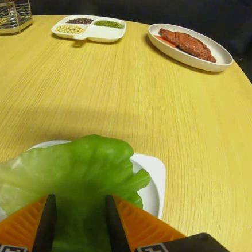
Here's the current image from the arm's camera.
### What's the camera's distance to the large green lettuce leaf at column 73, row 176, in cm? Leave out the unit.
14.4

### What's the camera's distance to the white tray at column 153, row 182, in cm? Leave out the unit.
16.7

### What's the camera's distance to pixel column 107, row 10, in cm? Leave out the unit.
49.1

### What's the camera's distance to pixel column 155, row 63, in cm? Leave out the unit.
33.1

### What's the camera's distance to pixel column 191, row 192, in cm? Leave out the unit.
17.0

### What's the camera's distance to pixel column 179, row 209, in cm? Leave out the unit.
15.6

